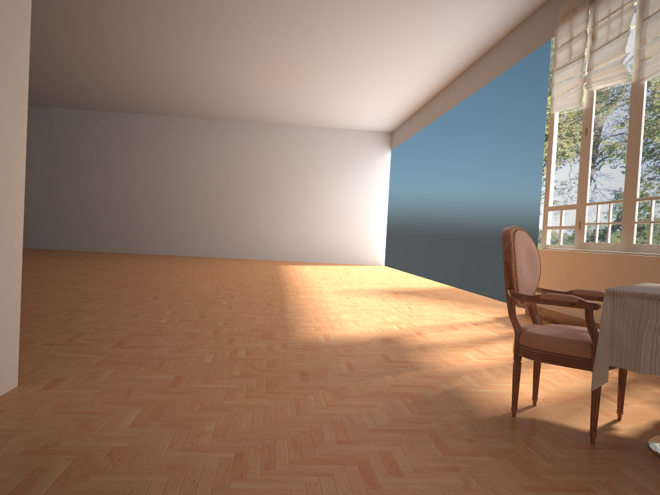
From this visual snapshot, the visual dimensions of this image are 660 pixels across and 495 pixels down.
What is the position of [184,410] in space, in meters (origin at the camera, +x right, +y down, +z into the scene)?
(-0.66, 0.71, 2.59)

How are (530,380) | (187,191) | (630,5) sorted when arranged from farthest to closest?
(187,191)
(630,5)
(530,380)

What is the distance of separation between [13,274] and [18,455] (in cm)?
104

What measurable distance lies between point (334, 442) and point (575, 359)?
1.11 meters

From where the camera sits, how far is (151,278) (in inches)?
357

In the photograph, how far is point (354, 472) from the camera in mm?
2013

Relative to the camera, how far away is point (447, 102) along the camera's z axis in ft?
37.9

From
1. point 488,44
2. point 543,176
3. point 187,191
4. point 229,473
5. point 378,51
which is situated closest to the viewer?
point 229,473

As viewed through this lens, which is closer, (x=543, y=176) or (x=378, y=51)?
(x=378, y=51)

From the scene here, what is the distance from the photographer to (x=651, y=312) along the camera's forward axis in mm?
2159

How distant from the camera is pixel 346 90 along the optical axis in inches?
491

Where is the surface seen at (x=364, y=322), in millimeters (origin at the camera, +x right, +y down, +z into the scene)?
(336, 664, 5568)

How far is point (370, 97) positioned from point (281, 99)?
2.17 meters

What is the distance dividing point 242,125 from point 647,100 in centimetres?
1295

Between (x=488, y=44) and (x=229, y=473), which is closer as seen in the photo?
(x=229, y=473)

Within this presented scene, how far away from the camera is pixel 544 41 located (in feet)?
24.2

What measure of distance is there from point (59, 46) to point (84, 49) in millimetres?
413

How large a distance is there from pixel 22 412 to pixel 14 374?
428mm

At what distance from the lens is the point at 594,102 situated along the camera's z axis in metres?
5.97

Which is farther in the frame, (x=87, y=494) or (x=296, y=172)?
(x=296, y=172)

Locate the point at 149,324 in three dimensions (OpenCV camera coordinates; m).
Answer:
(-1.52, 0.59, 4.81)

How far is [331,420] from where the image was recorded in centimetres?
257

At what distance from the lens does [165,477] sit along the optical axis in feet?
6.22
